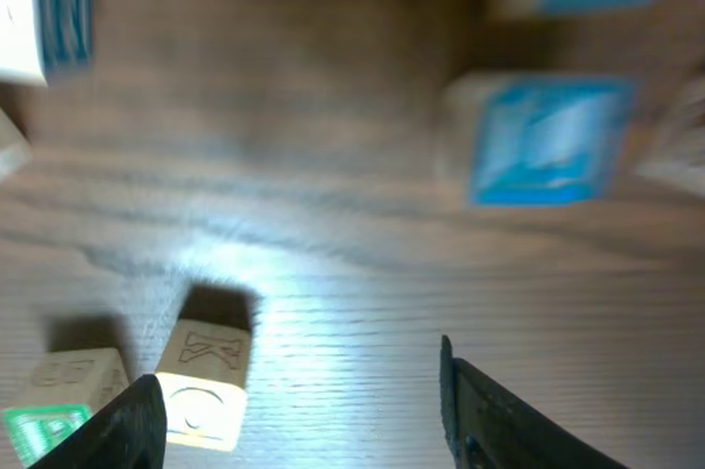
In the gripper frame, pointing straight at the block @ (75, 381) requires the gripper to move down.
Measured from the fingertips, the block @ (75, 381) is 101 millimeters away.
